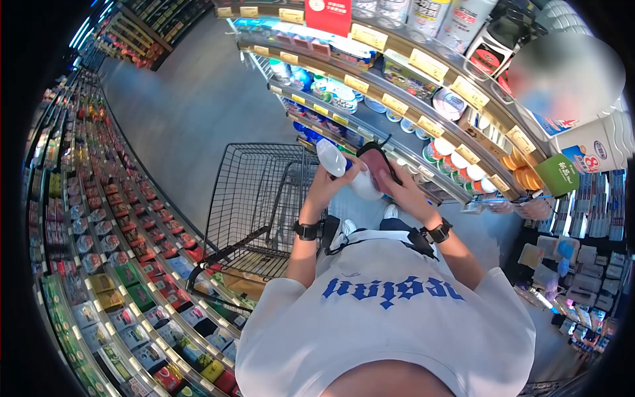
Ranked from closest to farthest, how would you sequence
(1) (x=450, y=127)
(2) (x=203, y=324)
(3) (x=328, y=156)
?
(3) (x=328, y=156)
(1) (x=450, y=127)
(2) (x=203, y=324)

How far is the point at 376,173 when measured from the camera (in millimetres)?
430

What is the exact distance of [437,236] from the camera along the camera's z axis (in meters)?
0.378

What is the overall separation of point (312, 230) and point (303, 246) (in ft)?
0.129

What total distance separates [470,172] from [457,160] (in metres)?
0.063

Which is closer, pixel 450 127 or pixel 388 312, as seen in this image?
pixel 388 312

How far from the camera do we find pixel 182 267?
46.13 inches

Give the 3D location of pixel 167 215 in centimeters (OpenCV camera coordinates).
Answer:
(-155.7, 11.8, 145.9)

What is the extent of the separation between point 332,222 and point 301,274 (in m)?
0.135

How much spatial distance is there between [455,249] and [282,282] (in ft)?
1.204

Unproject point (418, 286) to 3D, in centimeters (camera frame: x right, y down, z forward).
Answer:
(14.1, 13.6, 29.0)

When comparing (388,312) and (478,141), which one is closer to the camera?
(388,312)

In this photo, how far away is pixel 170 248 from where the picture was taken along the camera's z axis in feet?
3.953

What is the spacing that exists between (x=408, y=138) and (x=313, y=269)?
0.566 m

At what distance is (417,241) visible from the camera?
0.405 meters

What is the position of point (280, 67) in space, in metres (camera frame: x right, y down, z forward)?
(-0.192, -0.506, 0.620)

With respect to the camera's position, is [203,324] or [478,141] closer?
[478,141]

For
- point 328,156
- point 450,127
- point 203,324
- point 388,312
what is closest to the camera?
point 388,312

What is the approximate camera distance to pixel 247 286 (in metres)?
0.850

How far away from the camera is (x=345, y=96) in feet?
1.941

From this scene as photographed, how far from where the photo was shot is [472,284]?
0.328 meters

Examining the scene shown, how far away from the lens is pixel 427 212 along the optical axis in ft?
1.223

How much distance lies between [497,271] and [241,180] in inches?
40.13
